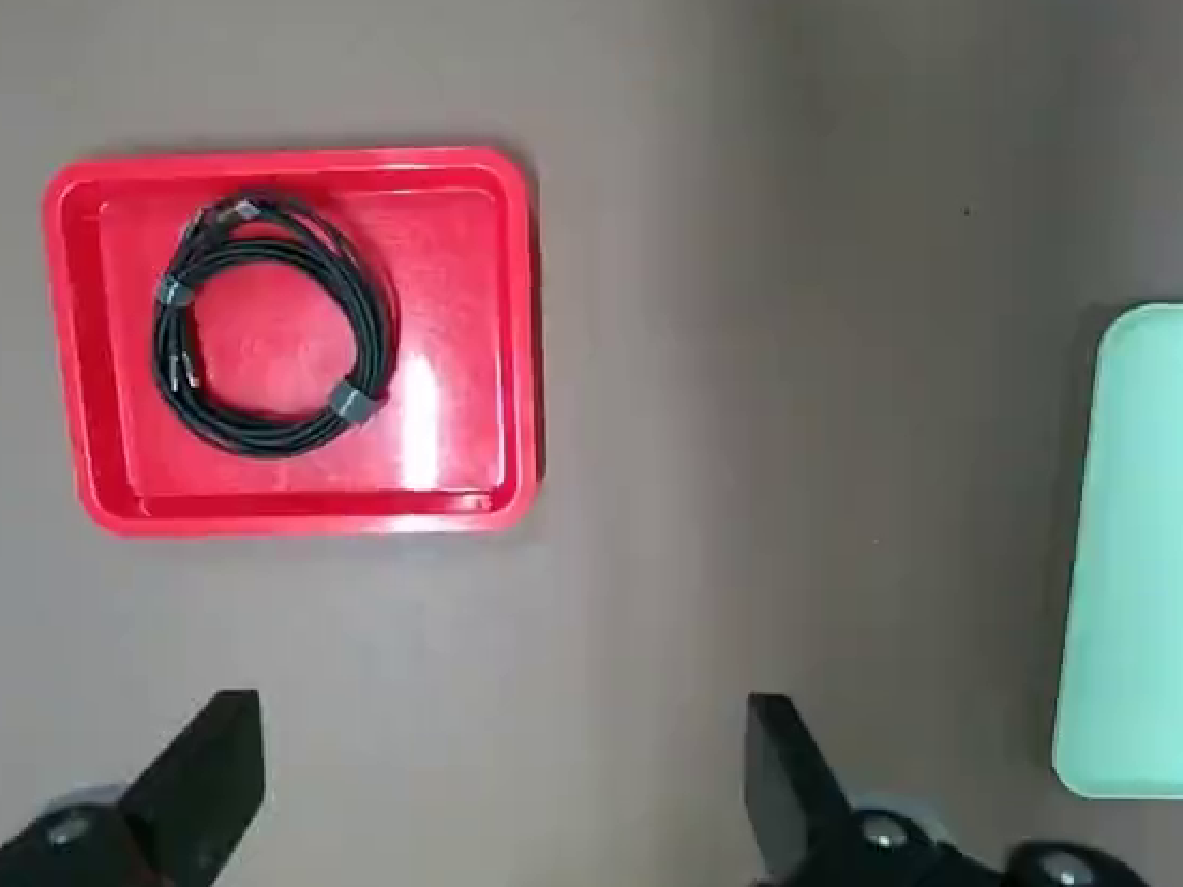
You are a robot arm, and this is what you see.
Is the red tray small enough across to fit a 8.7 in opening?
no
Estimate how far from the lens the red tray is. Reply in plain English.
The depth of the red tray is 23.6 in.
